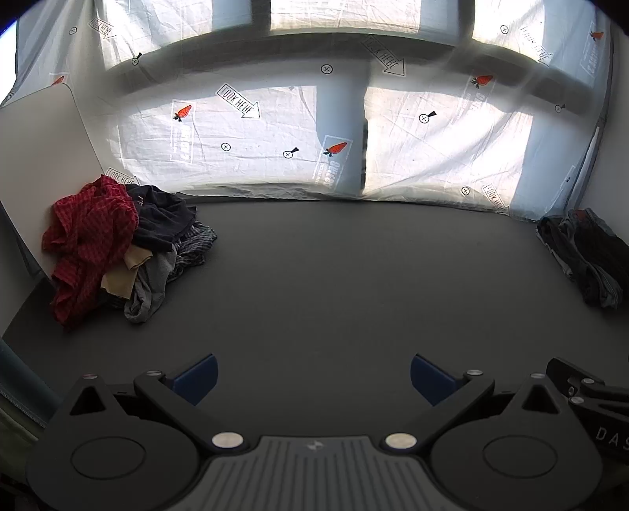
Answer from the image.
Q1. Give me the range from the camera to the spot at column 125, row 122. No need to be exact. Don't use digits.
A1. seventy centimetres

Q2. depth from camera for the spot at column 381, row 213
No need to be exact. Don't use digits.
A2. eighty-two centimetres

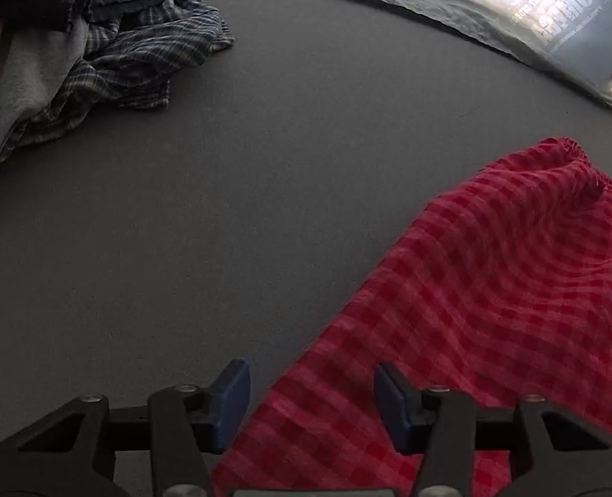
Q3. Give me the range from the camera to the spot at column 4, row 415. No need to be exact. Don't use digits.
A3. sixteen centimetres

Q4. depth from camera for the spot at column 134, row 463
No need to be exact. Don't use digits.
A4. sixteen centimetres

